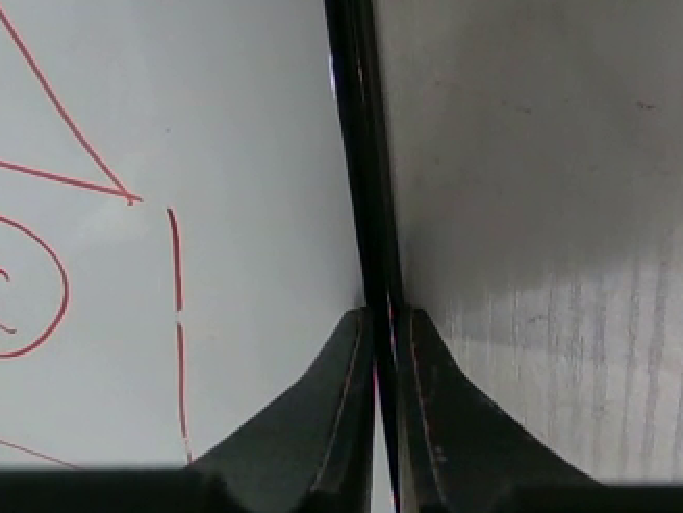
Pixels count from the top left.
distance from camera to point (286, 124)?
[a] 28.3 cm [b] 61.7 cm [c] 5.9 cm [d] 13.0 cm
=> d
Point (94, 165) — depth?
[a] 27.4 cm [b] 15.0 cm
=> b
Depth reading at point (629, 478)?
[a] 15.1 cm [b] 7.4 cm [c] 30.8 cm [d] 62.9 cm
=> a
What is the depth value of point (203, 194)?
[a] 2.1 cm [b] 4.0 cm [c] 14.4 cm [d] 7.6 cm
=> c
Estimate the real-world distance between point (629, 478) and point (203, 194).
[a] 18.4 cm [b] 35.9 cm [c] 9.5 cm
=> c
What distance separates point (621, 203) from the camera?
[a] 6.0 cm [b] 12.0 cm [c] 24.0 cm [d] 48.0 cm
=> b
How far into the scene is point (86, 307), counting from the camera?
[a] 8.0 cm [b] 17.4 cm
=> b
